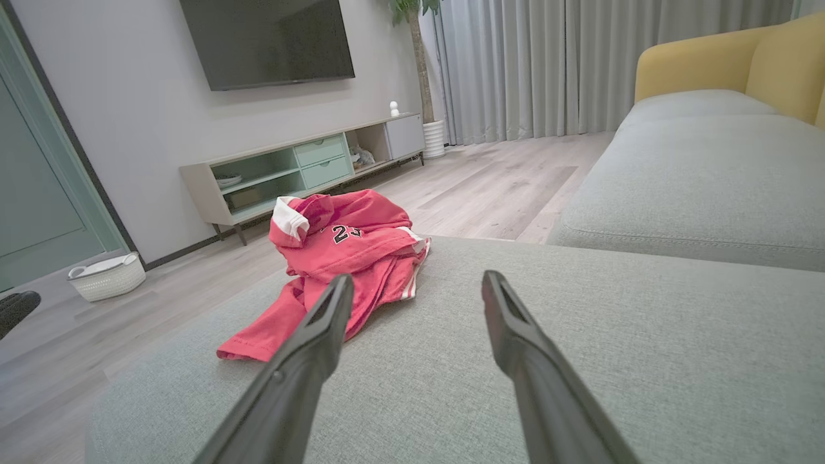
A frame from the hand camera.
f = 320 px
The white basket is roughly 0.20 m across.
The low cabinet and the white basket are 1.23 m apart.
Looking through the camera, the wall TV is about 2.12 m away.
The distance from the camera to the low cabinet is 2.16 m.
